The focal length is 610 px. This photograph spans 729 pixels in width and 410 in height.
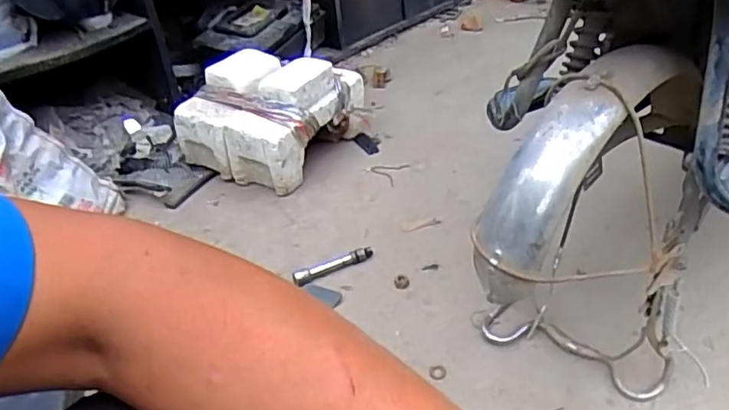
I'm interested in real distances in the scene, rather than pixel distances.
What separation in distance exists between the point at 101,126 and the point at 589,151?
106.7 centimetres

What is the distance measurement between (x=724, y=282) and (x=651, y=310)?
27.8 cm

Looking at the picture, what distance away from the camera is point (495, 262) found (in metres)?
0.590

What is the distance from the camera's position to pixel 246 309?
0.249 m

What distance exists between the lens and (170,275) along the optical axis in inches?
9.67

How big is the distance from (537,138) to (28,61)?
0.963 metres

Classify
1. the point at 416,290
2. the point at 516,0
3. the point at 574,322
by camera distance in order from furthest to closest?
the point at 516,0 → the point at 416,290 → the point at 574,322

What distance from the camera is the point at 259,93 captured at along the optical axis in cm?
113.7

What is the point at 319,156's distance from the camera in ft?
4.187

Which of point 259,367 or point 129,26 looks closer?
point 259,367

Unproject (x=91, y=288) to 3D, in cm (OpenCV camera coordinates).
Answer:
(-10.2, 3.1, 23.5)

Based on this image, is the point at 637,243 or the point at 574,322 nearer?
the point at 574,322

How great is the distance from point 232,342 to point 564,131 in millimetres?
415

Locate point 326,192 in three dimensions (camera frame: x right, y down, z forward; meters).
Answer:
(-0.070, -0.024, 1.151)

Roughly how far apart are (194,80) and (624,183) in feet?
3.365

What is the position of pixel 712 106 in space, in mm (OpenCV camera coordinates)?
(315, -89, 526)

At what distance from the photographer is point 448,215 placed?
1070mm

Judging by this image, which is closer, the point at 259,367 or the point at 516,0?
the point at 259,367

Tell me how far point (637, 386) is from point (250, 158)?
748 mm

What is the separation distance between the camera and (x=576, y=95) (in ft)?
1.893

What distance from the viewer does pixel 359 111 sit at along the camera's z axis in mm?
1259

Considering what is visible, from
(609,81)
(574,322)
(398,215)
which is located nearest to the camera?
(609,81)

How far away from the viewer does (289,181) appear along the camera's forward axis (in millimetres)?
1146
